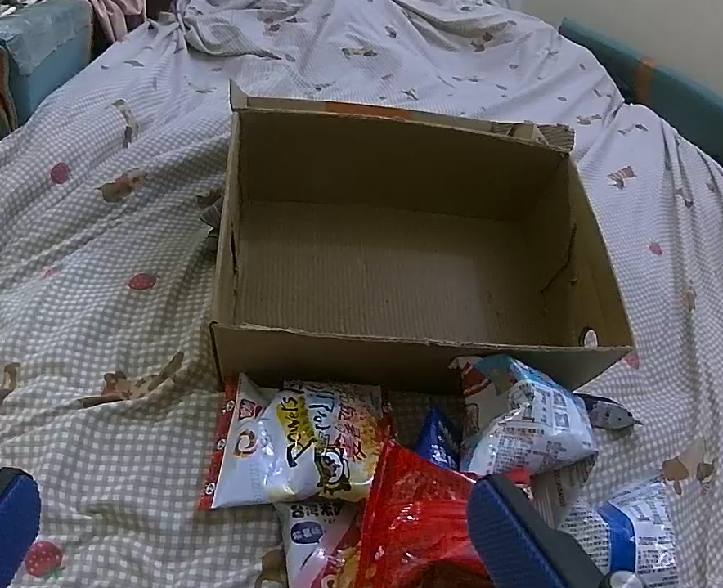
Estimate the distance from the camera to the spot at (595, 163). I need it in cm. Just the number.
71.6
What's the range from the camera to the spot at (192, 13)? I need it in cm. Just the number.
107.5
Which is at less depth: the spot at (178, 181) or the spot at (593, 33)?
spot at (178, 181)
